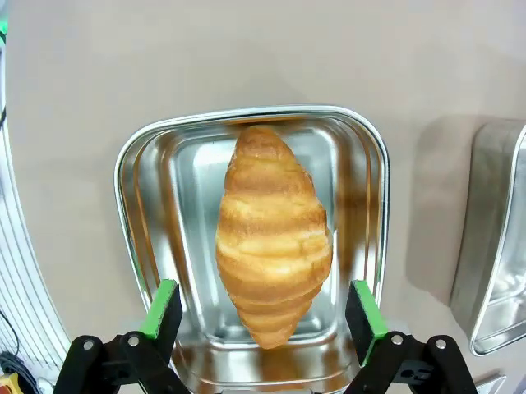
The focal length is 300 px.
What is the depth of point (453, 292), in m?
0.208
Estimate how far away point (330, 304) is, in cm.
20.8
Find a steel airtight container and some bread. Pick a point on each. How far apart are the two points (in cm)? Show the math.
Steel airtight container: pixel (140, 189), depth: about 14.8 cm
Bread: pixel (273, 234), depth: about 14.7 cm
Offset across the image: about 7.3 cm
Depth offset = 14.8 - 14.7 = 0.1 cm
Distance = sqrt(offset across the image^2 + depth offset^2) = sqrt(7.3^2 + 0.1^2) = 7.3 cm
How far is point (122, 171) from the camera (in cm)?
12.7
